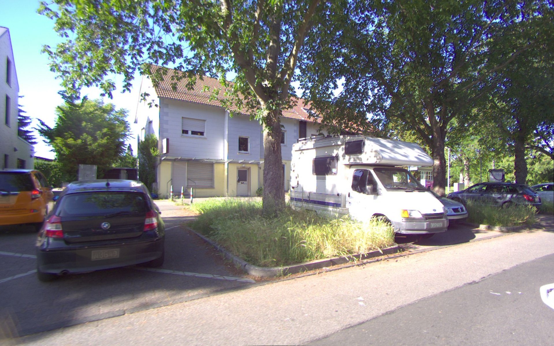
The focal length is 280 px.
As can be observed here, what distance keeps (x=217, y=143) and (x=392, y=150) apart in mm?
16114

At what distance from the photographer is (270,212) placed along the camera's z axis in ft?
24.2

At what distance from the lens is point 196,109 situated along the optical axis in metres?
20.6

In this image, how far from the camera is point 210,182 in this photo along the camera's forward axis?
21.4 meters

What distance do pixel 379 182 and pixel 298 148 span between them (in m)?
3.55

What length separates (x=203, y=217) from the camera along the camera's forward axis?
8.03 meters

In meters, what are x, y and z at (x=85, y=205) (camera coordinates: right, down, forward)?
(-2.91, 0.43, 4.27)

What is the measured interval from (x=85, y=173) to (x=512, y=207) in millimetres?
21331

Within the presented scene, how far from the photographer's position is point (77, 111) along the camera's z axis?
62.1 ft

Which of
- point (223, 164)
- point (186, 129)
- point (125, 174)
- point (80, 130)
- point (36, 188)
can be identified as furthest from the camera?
point (125, 174)

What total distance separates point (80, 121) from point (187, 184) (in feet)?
23.8

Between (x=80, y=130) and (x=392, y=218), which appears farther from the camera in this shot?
(x=80, y=130)

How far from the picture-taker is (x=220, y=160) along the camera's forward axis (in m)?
21.5

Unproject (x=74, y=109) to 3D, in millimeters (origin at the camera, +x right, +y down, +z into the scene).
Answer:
(-13434, -4127, 18640)

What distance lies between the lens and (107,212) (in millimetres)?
4106

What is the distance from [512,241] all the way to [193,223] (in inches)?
337

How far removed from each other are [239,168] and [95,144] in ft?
31.5

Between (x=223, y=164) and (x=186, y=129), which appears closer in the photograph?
(x=186, y=129)

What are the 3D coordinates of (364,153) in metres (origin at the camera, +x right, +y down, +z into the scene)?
(2.23, -0.55, 7.42)

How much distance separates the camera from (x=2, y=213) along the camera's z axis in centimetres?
653

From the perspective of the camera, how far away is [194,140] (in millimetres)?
20493

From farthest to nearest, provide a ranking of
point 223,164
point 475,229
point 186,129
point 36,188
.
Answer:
point 223,164 → point 186,129 → point 475,229 → point 36,188
